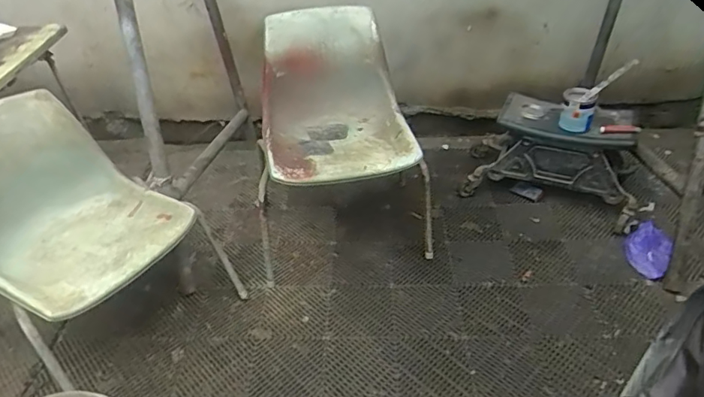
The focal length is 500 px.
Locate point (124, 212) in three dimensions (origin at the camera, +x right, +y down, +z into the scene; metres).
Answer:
(-0.668, 0.041, 1.464)

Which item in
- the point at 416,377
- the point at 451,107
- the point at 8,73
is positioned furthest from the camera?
the point at 451,107

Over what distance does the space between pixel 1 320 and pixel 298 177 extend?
37.34 inches

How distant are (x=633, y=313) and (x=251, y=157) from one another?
4.991ft

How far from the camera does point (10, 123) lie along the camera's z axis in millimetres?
1321

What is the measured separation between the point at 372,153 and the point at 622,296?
86.8cm

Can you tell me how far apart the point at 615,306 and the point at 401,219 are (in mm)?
733

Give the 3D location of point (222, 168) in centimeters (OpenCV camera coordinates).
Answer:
(-55.3, -13.0, 212.6)

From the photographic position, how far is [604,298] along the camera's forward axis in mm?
1508

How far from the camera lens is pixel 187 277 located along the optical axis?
1.619 metres

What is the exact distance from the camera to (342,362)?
1386 millimetres

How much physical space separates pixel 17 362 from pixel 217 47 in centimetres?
136.9

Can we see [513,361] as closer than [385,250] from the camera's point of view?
Yes

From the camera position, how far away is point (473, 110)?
240.8 centimetres

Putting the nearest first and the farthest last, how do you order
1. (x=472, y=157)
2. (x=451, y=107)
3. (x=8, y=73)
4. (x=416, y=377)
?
1. (x=416, y=377)
2. (x=8, y=73)
3. (x=472, y=157)
4. (x=451, y=107)

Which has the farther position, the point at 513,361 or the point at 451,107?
the point at 451,107

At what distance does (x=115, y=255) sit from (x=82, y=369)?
1.252 ft

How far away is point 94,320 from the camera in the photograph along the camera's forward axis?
1512 millimetres

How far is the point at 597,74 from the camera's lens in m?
2.076

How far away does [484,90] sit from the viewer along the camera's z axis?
8.275ft

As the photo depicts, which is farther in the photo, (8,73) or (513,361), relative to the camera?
(8,73)

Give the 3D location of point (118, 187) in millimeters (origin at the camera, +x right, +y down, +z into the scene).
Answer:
(-699, -33, 1493)

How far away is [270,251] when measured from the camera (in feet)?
5.608
